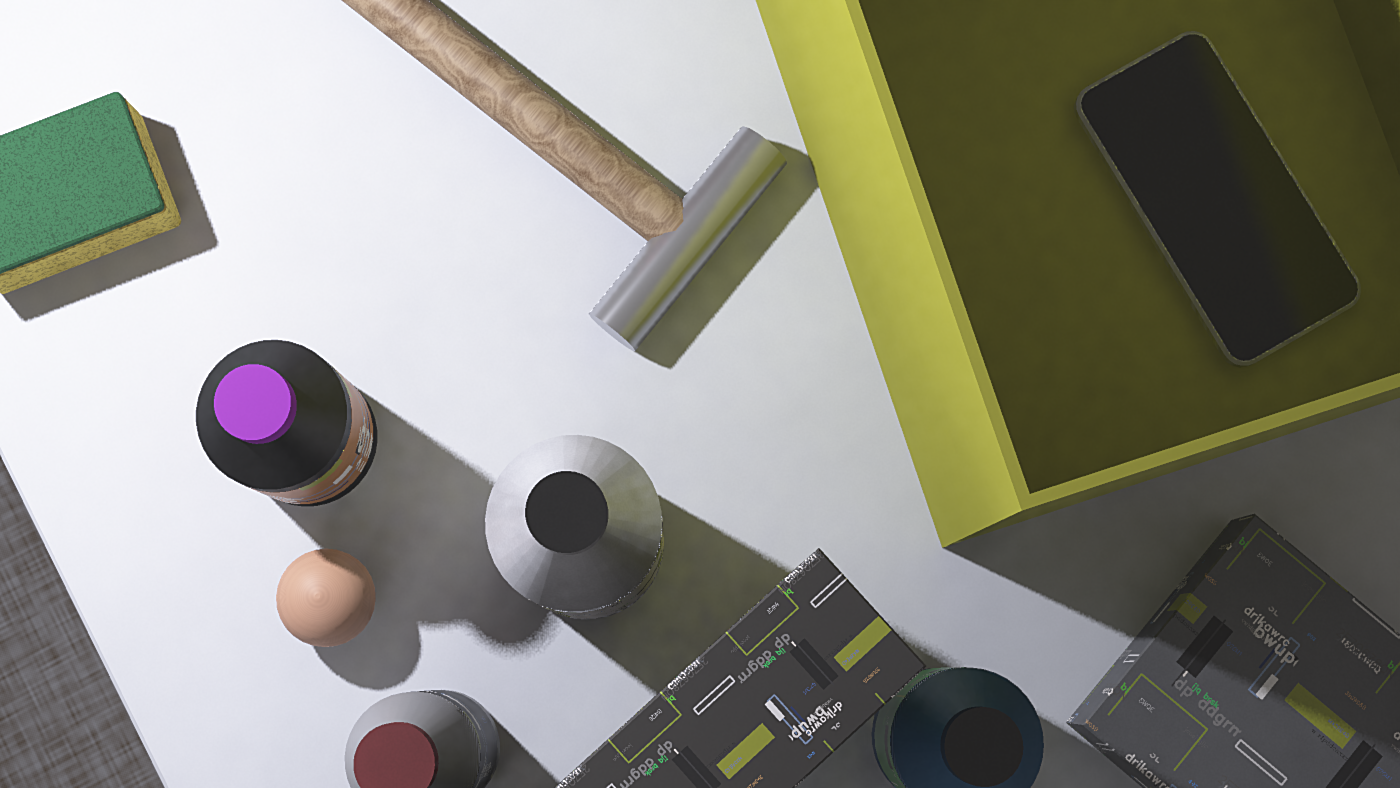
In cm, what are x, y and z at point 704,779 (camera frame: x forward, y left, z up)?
(73.9, -0.2, -13.6)

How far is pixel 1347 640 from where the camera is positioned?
0.90 m

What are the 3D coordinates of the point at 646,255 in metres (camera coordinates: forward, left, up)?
(0.935, 0.024, 0.062)

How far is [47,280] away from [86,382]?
2.00 inches

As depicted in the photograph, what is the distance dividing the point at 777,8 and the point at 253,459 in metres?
0.30

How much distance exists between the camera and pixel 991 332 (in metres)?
0.95

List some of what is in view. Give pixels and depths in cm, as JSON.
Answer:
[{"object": "ball", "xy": [325, 597], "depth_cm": 89.5}, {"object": "phone", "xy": [1217, 199], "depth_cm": 95.4}]

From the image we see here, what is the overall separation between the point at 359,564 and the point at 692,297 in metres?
0.19

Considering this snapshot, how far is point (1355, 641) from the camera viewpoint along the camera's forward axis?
90.0 cm

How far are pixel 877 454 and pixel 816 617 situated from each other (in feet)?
0.70

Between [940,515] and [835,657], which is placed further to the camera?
[940,515]

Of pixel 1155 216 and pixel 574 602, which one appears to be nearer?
pixel 574 602

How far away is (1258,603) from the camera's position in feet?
2.96

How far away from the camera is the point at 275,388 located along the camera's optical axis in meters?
0.82

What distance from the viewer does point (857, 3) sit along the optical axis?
748mm

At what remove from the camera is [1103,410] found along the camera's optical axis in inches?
37.37

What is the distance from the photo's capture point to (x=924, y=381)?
84.4 cm

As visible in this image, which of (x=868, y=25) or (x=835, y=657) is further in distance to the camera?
(x=868, y=25)
